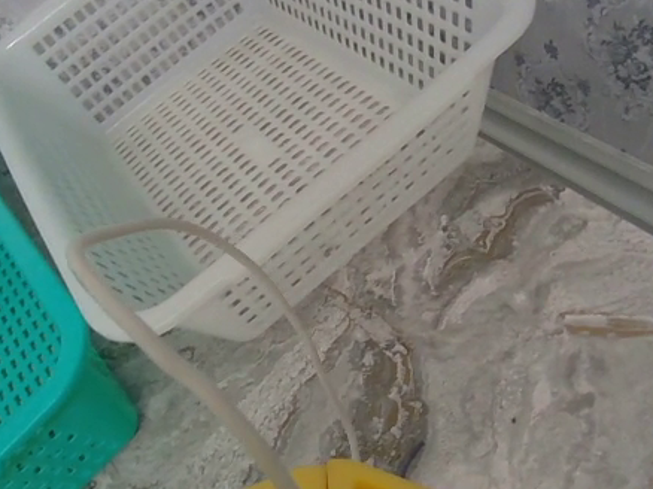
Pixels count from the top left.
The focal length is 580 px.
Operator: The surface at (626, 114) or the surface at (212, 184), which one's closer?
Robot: The surface at (626, 114).
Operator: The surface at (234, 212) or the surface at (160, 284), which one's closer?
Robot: The surface at (160, 284).
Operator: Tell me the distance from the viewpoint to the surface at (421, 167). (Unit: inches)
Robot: 12 in.
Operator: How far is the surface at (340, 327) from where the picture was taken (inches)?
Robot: 13 in.
